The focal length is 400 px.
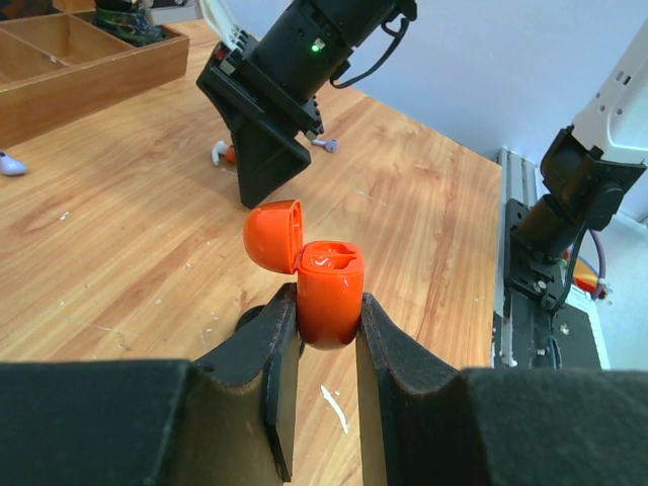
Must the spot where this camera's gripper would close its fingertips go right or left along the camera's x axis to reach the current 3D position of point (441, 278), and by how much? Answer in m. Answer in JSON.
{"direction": "right", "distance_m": 0.113}

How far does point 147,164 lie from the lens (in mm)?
364

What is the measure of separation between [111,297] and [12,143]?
0.575 feet

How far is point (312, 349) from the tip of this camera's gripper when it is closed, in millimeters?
149

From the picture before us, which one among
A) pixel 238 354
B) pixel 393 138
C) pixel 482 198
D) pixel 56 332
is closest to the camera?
pixel 238 354

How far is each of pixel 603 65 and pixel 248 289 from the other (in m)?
0.675

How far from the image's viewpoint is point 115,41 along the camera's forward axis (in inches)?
16.06

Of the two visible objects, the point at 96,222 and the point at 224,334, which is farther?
the point at 96,222

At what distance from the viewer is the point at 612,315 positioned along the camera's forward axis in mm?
459

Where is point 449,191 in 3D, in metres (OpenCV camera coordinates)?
(0.161, -0.074, 0.537)

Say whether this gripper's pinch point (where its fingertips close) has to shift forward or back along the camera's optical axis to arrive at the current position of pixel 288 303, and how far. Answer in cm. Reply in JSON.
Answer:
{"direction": "back", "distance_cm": 2.7}

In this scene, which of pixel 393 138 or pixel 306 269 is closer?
pixel 306 269

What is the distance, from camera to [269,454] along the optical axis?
3.21 inches

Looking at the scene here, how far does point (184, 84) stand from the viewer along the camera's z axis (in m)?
0.491

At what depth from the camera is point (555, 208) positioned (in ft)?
1.474

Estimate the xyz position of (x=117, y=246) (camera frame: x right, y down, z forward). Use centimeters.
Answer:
(-15.7, 0.0, 29.0)

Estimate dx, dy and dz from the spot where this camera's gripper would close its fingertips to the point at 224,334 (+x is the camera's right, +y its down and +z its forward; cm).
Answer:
(-7.2, 4.2, 12.2)

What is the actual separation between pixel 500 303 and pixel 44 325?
38.8 cm

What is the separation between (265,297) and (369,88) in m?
0.596

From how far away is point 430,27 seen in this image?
2.220 ft

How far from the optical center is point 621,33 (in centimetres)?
59.6

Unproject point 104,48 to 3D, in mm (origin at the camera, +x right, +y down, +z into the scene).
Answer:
(-240, -212, 416)

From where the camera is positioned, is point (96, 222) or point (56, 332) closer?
point (56, 332)

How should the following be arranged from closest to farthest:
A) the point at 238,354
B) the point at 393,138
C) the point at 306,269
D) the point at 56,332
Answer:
the point at 238,354, the point at 306,269, the point at 56,332, the point at 393,138

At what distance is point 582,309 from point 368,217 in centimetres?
26.7

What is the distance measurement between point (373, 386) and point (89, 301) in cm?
24.0

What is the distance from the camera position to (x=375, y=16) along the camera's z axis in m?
0.274
